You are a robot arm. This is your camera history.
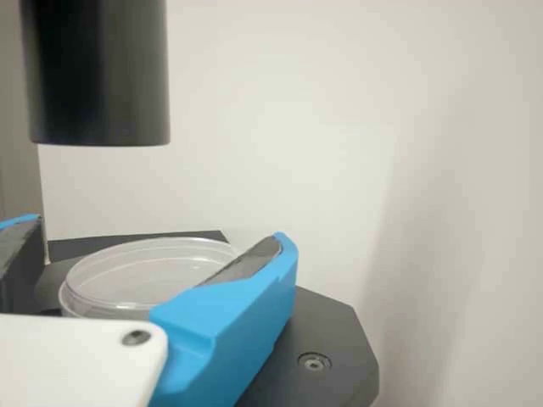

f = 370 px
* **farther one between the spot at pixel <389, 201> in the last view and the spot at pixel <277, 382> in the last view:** the spot at pixel <389, 201> in the last view
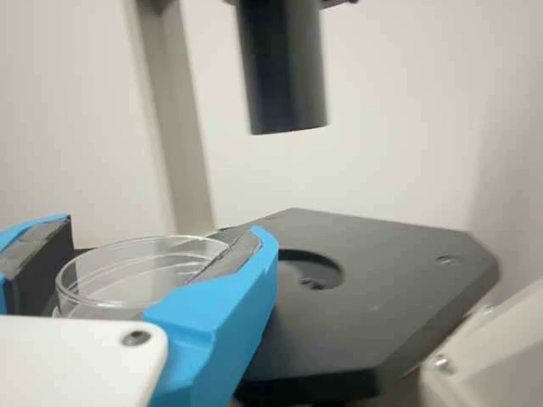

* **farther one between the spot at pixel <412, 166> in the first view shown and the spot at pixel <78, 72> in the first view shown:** the spot at pixel <412, 166> in the first view shown
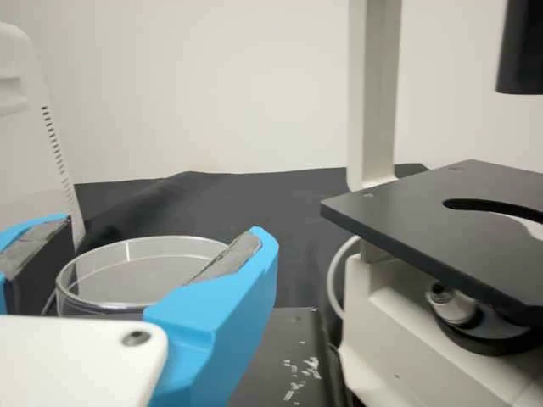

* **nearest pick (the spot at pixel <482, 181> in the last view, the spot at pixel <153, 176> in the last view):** the spot at pixel <482, 181> in the last view
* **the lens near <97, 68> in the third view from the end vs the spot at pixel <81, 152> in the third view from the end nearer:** the lens near <97, 68> in the third view from the end
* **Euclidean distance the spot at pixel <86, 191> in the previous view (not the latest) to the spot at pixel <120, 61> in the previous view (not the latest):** 0.305 meters
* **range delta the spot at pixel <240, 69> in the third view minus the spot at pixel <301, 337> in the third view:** 0.644 meters
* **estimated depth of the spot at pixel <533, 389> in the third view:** 0.209 meters
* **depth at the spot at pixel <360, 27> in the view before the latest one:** 0.432 meters
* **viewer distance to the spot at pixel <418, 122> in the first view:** 0.381 meters
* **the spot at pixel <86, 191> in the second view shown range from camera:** 0.874 meters
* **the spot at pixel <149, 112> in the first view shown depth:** 0.122 meters
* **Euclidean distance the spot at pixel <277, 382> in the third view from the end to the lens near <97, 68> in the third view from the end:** 0.107 meters
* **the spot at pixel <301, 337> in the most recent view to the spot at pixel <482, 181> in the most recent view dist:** 0.185 meters
